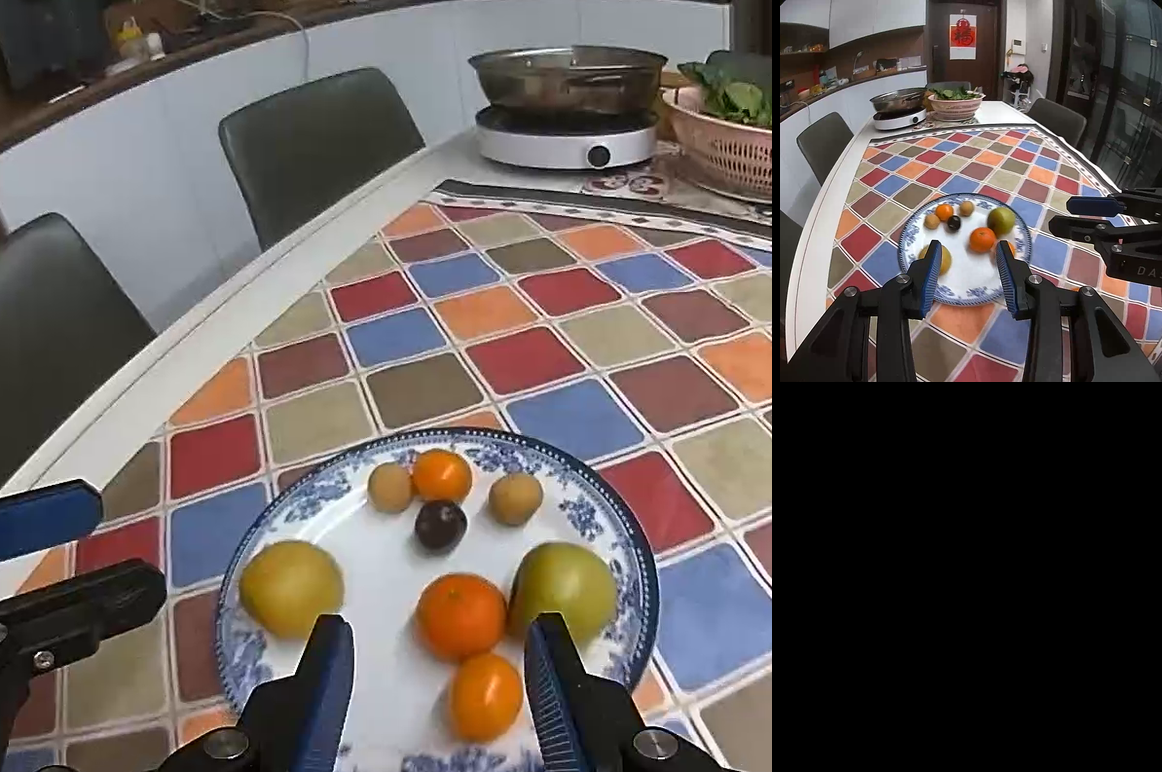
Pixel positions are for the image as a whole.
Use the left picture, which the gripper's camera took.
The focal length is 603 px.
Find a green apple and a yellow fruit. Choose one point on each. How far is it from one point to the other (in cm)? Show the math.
Green apple: pixel (560, 589), depth ≈ 24.0 cm
Yellow fruit: pixel (289, 586), depth ≈ 26.3 cm
Offset across the image ≈ 11.7 cm
Depth offset = 26.3 - 24.0 = 2.3 cm
Straight-line distance = √(offset across the image² + depth offset²) = √(11.7² + 2.3²) = 11.9 cm
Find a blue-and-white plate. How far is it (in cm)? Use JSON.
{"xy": [615, 520], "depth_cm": 30.0}
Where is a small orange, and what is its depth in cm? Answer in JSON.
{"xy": [485, 695], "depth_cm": 23.0}
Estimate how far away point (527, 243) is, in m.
0.560
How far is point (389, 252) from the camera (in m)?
0.582
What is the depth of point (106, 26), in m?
0.998
